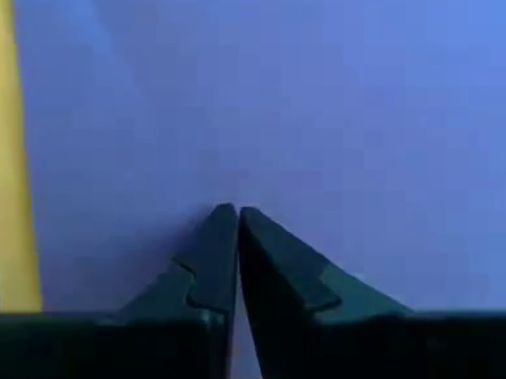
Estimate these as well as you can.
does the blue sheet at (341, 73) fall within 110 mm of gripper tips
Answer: yes
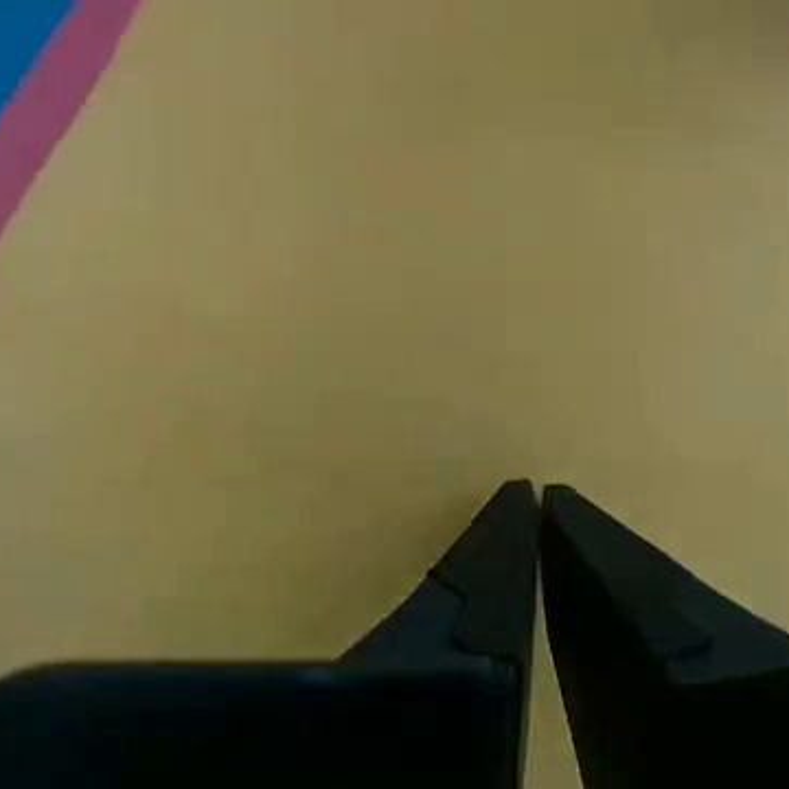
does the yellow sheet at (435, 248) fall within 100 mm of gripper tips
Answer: yes
